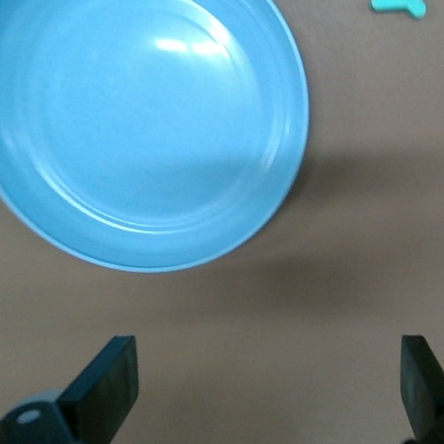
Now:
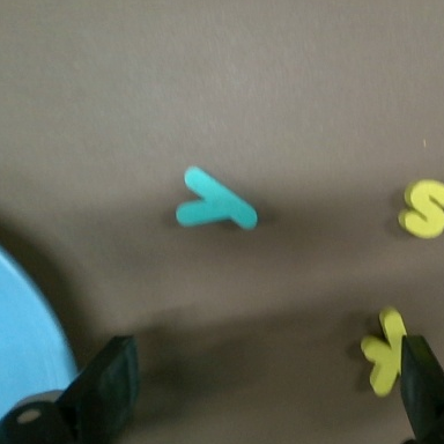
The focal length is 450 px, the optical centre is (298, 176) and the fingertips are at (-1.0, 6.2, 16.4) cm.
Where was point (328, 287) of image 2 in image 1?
out of view
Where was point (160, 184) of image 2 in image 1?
out of view
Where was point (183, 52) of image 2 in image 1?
out of view
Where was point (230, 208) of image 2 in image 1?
[408, 0]
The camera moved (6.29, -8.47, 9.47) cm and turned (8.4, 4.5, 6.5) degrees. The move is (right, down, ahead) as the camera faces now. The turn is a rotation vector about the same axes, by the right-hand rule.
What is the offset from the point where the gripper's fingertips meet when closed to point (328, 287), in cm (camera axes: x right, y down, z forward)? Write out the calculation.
Same point in image 1: out of view, so can't triangulate
Estimated depth ≈ 20.0 cm
Right of the camera = (x - centre x) * depth / focal length = (328 - 298) * 20.0 / 450 = 1.3 cm
Down from the camera = (y - centre y) * depth / focal length = (287 - 176) * 20.0 / 450 = 4.9 cm
From the fingertips = (right, down, depth) - fingertips = (1.3, 4.9, 20.0) - (-1.0, 6.2, 16.4) = (2.3, -1.3, 3.6) cm
Between the fingers? no
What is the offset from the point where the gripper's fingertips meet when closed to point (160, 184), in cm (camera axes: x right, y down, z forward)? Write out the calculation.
Same point in image 1: out of view, so can't triangulate
Estimated depth ≈ 18.9 cm
Right of the camera = (x - centre x) * depth / focal length = (160 - 298) * 18.9 / 450 = -5.8 cm
Down from the camera = (y - centre y) * depth / focal length = (184 - 176) * 18.9 / 450 = 0.3 cm
From the fingertips = (right, down, depth) - fingertips = (-5.8, 0.3, 18.9) - (-1.0, 6.2, 16.4) = (-4.8, -5.9, 2.5) cm
Between the fingers? no
